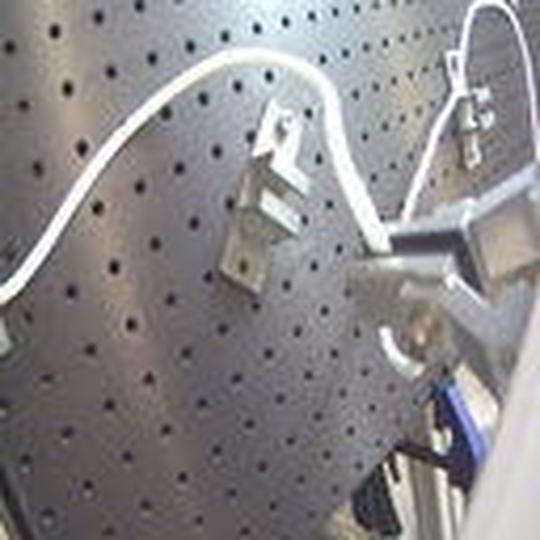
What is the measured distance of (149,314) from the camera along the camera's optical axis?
229mm

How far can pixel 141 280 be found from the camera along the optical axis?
0.23 m

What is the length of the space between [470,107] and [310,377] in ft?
0.87

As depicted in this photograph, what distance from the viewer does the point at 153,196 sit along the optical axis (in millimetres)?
230

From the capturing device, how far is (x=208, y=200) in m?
0.25

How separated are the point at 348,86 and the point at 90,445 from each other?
24.8cm

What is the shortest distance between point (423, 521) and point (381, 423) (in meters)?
0.17

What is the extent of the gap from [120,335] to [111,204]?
51mm

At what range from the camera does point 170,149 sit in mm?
235

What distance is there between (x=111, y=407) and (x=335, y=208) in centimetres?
17.6

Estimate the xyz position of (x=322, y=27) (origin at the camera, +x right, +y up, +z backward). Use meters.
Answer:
(0.035, 0.132, -0.297)

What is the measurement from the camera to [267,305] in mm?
273

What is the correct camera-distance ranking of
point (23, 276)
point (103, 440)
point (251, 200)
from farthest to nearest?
point (251, 200)
point (103, 440)
point (23, 276)

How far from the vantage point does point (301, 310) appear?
288 mm

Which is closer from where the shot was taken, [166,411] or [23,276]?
[23,276]

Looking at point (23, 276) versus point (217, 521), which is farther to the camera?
point (217, 521)

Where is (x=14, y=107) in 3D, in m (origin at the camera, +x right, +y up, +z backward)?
(-0.126, 0.061, -0.185)

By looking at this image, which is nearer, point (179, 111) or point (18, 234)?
point (18, 234)

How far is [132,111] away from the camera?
0.22 m

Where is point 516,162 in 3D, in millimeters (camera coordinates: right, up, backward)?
(297, 102, -483)

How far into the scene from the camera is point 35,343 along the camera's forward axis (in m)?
0.19

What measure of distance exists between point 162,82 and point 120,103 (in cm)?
2.6

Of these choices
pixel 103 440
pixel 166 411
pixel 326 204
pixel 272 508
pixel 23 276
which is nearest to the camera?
pixel 23 276
